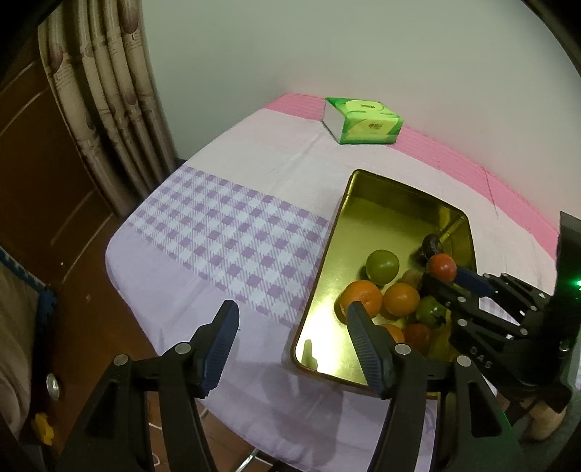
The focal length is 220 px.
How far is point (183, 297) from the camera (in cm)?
21.2
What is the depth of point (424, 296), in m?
0.207
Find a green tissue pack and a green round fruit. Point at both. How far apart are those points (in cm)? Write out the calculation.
Green tissue pack: pixel (356, 122), depth ≈ 33.3 cm
Green round fruit: pixel (382, 266), depth ≈ 20.9 cm
Difference across the image ≈ 23.5 cm
Depth difference = 33.3 − 20.9 = 12.4 cm
Total distance = √(difference across the image² + depth difference²) = √(23.5² + 12.4²) = 26.6 cm
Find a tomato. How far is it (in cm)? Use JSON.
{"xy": [440, 266], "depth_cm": 16.6}
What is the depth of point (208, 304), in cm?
21.1
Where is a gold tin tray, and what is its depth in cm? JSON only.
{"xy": [382, 214], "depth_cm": 28.2}
